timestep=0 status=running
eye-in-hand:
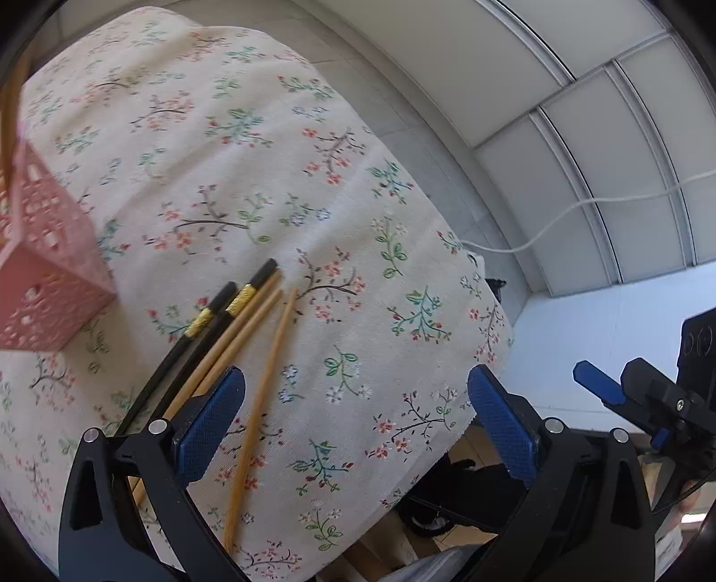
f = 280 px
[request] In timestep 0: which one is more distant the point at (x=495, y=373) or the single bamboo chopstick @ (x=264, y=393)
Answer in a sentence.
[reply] The farther one is the point at (x=495, y=373).
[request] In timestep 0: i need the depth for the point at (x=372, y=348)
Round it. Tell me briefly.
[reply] Depth: 18 cm.
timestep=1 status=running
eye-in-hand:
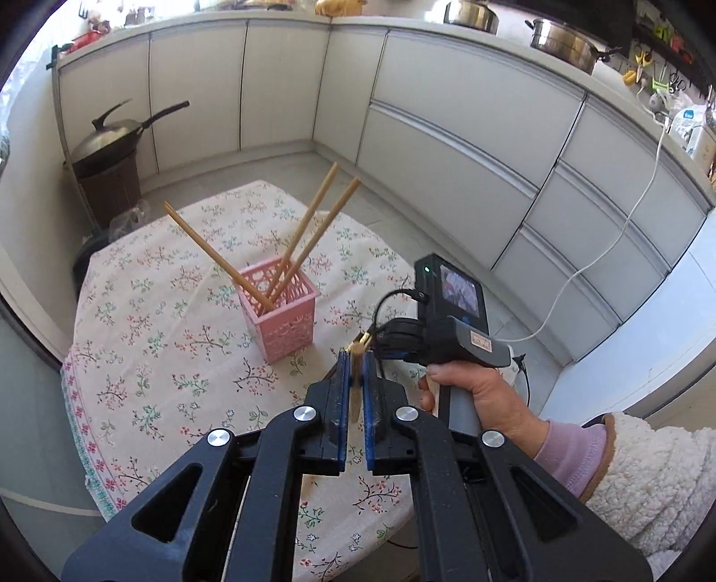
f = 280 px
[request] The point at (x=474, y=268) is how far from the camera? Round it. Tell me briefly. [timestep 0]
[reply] Maybe 23 cm.
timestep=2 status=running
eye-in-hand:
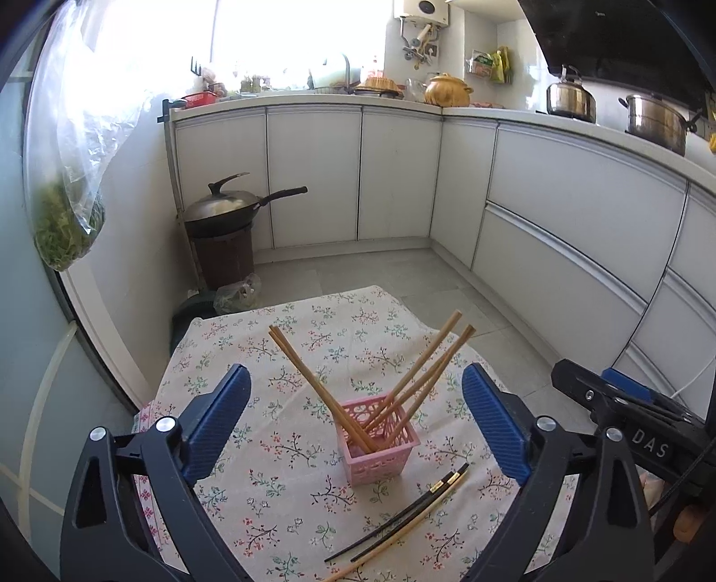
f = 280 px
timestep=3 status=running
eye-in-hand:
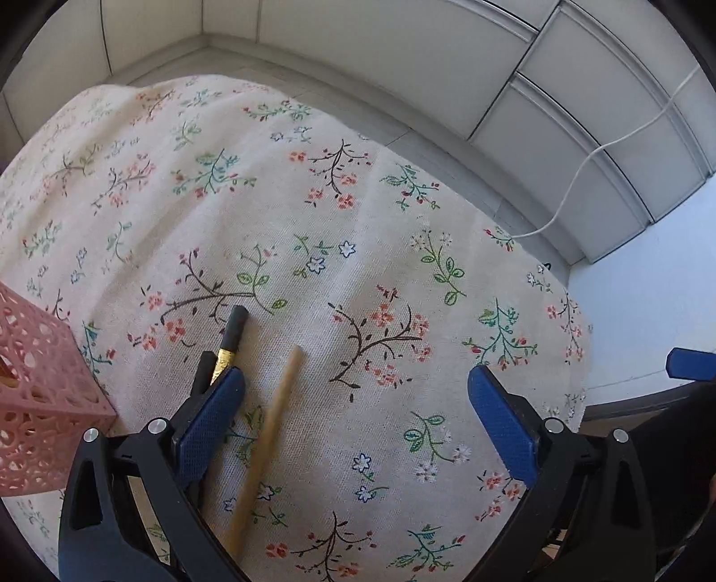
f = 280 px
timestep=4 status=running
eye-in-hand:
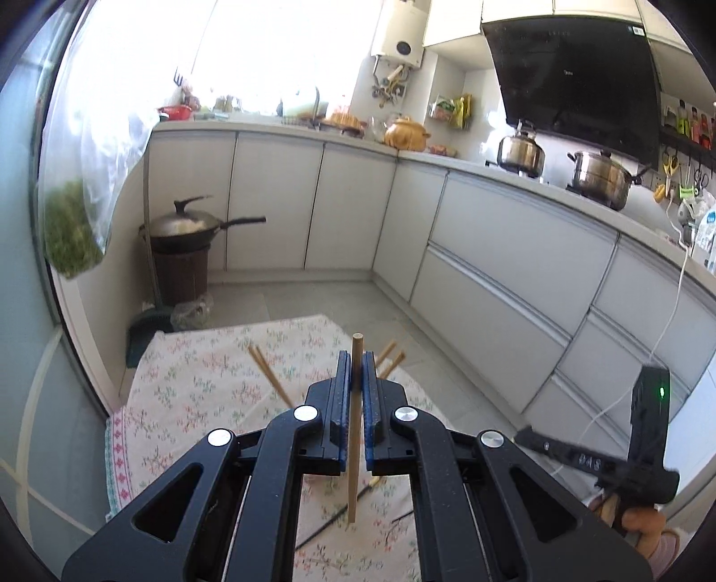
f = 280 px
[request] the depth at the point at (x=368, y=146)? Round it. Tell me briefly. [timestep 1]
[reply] Close to 103 cm.
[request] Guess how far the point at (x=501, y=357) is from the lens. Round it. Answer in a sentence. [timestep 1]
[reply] I'd say 22 cm.
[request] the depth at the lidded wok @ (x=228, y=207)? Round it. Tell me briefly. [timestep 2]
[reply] Estimated at 81 cm.
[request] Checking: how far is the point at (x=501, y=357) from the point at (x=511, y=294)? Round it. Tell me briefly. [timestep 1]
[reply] Around 72 cm, point to point.
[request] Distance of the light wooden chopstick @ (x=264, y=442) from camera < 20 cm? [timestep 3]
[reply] Yes
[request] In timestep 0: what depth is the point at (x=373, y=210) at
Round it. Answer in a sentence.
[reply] It's about 20 cm away.
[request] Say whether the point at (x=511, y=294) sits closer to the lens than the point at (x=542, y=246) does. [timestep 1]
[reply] No
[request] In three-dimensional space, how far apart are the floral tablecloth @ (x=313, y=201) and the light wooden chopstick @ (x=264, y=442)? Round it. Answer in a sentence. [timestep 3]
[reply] My estimate is 13 cm.
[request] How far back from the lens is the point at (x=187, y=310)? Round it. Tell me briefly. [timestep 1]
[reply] Somewhere near 35 cm.
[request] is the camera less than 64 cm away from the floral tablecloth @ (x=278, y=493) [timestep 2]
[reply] Yes
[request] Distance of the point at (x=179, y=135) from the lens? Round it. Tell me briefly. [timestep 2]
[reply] About 82 cm.
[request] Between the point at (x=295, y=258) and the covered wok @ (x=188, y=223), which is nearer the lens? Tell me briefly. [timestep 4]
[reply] Going with the covered wok @ (x=188, y=223).
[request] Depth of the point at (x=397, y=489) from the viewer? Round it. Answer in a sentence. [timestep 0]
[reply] The depth is 17 cm.
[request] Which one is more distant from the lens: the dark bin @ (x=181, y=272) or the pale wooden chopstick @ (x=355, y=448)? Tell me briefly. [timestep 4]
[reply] The dark bin.
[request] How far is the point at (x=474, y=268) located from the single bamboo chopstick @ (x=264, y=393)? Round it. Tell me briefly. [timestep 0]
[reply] 20 cm
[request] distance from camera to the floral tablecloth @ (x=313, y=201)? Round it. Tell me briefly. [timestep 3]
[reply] Somewhere near 15 cm.
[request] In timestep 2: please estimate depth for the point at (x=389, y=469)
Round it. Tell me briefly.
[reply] Roughly 28 cm from the viewpoint.
